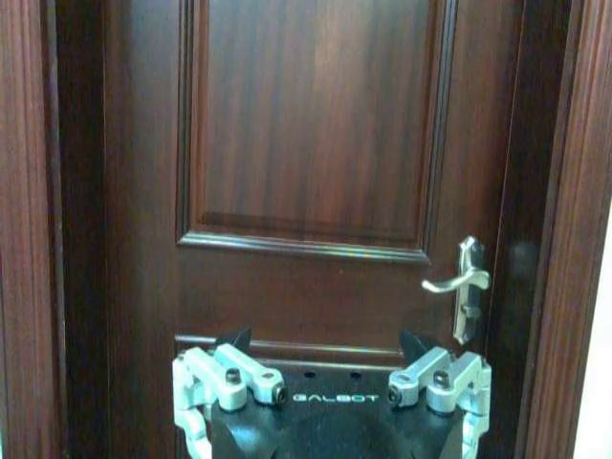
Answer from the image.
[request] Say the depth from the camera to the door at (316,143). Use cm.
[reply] ~51.0 cm
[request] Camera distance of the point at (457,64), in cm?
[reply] ~50.7 cm
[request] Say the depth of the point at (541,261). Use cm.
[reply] ~44.5 cm
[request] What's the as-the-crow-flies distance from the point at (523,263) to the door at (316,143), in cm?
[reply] ~35.4 cm
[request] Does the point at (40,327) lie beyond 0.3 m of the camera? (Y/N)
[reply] Y
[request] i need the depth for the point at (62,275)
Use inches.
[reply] ~16.5 in
